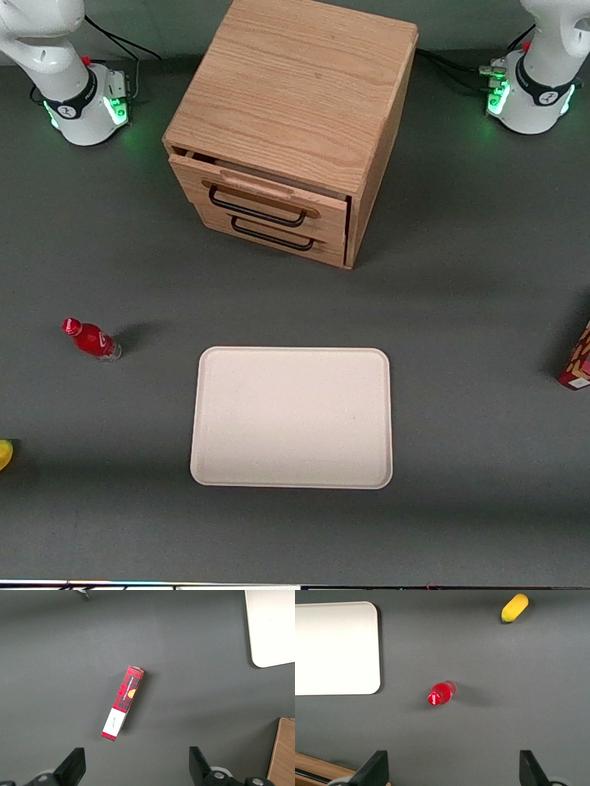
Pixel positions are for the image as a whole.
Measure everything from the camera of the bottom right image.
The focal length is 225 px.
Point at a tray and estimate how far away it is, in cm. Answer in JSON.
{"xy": [326, 648], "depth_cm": 65.7}
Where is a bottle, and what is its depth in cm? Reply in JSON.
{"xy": [439, 693], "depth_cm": 48.0}
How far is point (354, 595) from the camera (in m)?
0.644
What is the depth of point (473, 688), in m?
0.647
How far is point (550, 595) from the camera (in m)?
0.622
